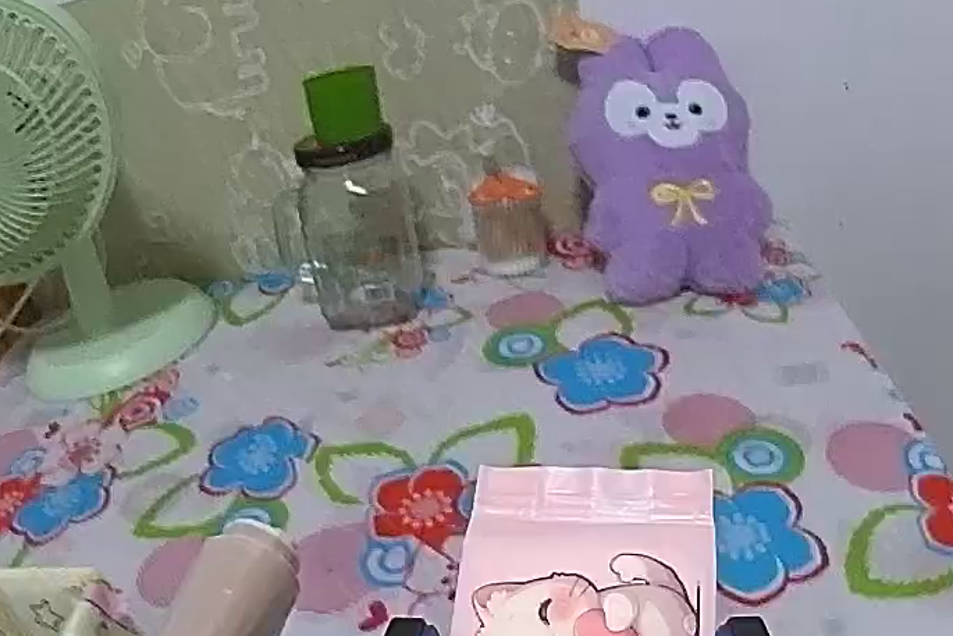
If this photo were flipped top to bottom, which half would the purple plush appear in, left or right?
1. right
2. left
1
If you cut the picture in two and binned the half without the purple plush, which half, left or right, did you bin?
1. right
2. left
2
